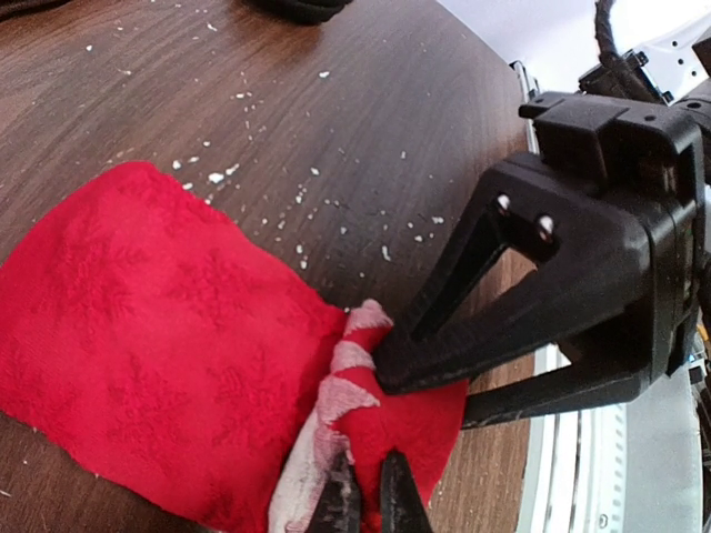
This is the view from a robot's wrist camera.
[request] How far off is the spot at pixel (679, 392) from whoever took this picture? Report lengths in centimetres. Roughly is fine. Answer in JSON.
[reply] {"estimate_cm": 37}
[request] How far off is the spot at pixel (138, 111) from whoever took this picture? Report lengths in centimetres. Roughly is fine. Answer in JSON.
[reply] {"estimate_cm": 11}
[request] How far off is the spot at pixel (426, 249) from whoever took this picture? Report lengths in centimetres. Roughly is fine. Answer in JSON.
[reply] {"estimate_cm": 17}
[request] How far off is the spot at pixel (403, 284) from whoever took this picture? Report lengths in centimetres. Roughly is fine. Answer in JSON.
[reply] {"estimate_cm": 16}
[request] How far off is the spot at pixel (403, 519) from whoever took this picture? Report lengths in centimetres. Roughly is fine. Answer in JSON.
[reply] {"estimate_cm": 6}
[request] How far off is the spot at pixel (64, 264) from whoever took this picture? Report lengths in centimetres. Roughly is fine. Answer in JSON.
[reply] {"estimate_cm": 8}
